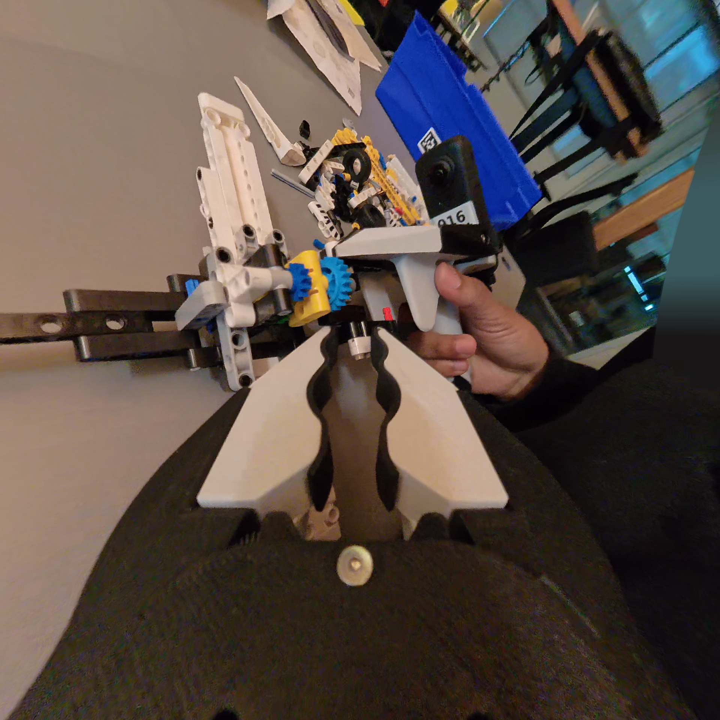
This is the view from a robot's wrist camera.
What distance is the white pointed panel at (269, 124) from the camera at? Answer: Approximately 25.2 cm.
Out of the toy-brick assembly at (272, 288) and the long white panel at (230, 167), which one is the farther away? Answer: The long white panel is more distant.
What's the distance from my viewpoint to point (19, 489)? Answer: Its depth is about 9.7 cm.
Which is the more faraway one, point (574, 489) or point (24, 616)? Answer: That would be point (574, 489).
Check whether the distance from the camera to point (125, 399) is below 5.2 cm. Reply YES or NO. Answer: NO
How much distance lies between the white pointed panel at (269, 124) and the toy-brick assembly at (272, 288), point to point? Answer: Around 22.3 cm, point to point.
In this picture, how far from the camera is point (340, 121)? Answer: Around 36.4 cm.
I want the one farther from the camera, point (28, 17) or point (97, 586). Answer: Probably point (28, 17).
